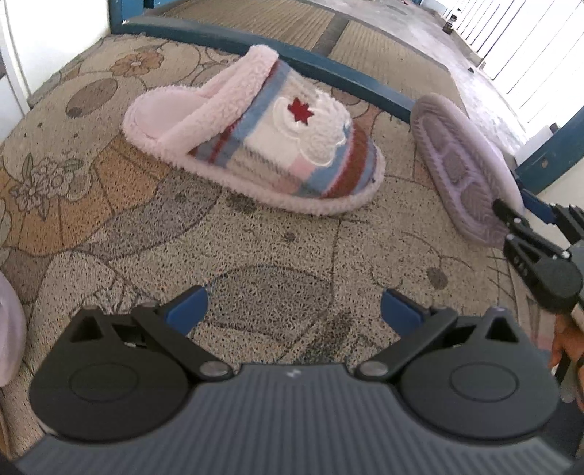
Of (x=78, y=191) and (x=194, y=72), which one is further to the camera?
(x=194, y=72)

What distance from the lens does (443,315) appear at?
80mm

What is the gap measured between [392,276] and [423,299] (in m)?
0.04

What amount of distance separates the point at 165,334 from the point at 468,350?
0.296 feet

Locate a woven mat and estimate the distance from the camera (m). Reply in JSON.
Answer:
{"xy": [277, 18], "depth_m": 0.563}

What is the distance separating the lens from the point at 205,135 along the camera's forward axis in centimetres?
20.0

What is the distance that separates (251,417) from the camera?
0.152ft

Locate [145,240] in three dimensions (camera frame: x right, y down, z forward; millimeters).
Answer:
(-126, 11, 206)

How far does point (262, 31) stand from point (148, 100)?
1.361 ft

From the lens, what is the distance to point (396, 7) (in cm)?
117.2

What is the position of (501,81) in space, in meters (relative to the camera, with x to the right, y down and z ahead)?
(1.198, -0.844, 1.056)

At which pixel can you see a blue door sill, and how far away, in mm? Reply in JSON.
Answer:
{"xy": [328, 69], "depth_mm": 363}

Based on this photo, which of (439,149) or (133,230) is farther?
(439,149)

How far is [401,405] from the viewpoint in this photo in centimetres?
4.8

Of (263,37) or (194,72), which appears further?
(263,37)

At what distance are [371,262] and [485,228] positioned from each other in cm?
16.6

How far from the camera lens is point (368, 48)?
606 millimetres

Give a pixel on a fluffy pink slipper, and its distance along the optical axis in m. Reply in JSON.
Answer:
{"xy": [255, 135], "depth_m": 0.202}

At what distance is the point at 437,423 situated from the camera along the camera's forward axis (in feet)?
0.13

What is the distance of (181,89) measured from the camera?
0.839 feet
